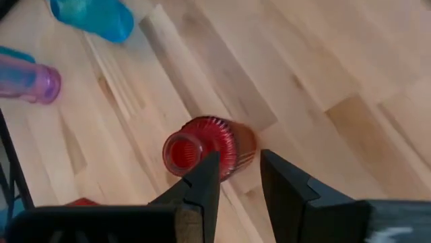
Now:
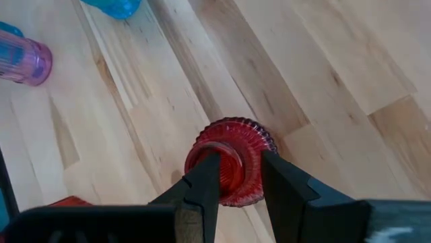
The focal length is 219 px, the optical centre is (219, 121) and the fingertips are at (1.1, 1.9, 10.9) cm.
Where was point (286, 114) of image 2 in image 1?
[258, 114]
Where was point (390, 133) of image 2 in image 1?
[343, 126]
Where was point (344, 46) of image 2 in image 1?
[301, 53]
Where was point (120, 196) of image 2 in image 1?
[123, 196]
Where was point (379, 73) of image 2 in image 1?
[331, 75]
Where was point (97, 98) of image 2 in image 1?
[99, 110]
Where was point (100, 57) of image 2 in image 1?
[101, 75]
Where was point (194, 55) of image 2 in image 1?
[180, 69]
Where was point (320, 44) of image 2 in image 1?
[282, 53]
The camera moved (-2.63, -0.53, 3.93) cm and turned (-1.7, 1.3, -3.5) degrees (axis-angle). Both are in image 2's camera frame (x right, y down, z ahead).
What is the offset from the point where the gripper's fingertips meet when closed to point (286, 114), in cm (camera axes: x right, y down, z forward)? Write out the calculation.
Match in image 1: (258, 114)
Lens distortion: small
With the camera's turn undone = (258, 114) rotated by (1.7, -1.3, 3.5) degrees = (253, 110)
Disparity in x = 253 - 286 = -33 px
Pixels from centre = 253 - 219 = 34 px
Depth = (focal length * move right - pixels from centre * move ahead) / disparity = (219 * (-2.63) - 34 * 3.93) / (-33) = (-575.97 - 133.62) / (-33) = -709.59 / (-33) = 21.5 cm
Right of the camera = (x - centre x) * depth / focal length = (286 - 219) * 21.5 / 219 = 6.6 cm
Down from the camera = (y - centre y) * depth / focal length = (114 - 121) * 21.5 / 219 = -0.7 cm
From the fingertips = (right, down, depth) - fingertips = (6.6, -0.7, 21.5) - (1.1, 1.9, 10.9) = (5.5, -2.6, 10.6) cm
Would closing now pinch that exact spot? no
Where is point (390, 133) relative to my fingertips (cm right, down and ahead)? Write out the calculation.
Match in image 1: (343, 126)
Lens distortion: small
With the camera's turn undone = (343, 126) rotated by (1.7, -1.3, 3.5) degrees = (336, 127)
Disparity in x = 336 - 390 = -54 px
Pixels from centre = 336 - 219 = 117 px
Depth = (focal length * move right - pixels from centre * move ahead) / disparity = (219 * (-2.63) - 117 * 3.93) / (-54) = (-575.97 - 459.81) / (-54) = -1035.78 / (-54) = 19.2 cm
Right of the camera ≈ 15.2 cm
Down from the camera ≈ 1.0 cm
From the fingertips = (right, down, depth) - fingertips = (15.2, 1.0, 19.2) - (1.1, 1.9, 10.9) = (14.1, -0.9, 8.3) cm
Would closing now pinch that exact spot? no
